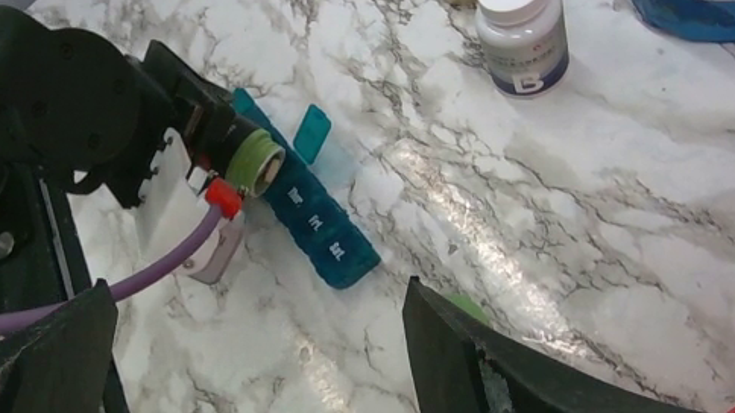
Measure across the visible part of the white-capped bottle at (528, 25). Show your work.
Actual span ≈ 4.9 cm
Opposite edges: (479, 33), (564, 21)
Span in pixels = √((564 - 479)² + (33 - 21)²) = 86 px
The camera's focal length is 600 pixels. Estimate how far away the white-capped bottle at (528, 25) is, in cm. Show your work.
Distance = focal length · actual span / span in pixels = 600 · 4.9 / 86 = 34.2 cm
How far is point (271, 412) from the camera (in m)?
0.410
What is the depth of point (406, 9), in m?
0.480
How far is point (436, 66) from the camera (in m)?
0.447
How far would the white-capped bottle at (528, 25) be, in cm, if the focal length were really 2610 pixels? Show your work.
Distance = focal length · actual span / span in pixels = 2610 · 4.9 / 86 = 148.7 cm
